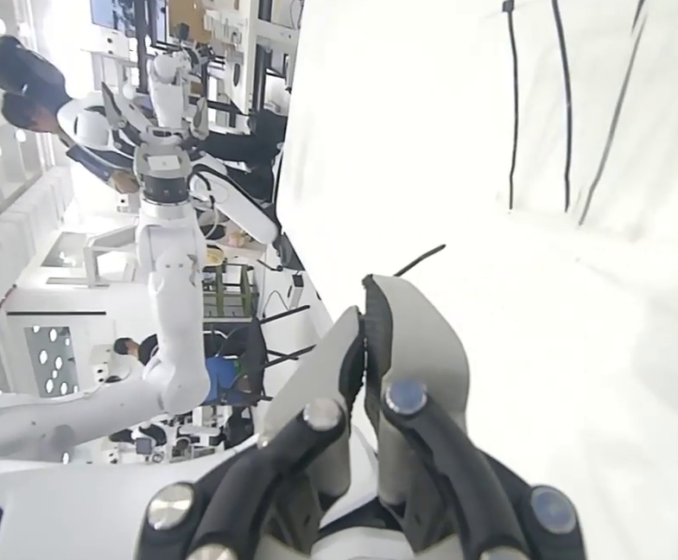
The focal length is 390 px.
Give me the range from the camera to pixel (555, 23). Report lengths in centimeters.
Pixel (555, 23) sits about 20.0cm away.

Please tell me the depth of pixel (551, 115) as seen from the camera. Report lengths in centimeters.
Depth: 20.0cm.

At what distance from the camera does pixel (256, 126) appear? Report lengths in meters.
I'd estimate 2.366m.

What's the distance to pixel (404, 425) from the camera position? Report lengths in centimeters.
The depth is 7.8cm.

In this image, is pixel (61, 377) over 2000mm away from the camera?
yes

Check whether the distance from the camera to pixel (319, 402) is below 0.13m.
yes

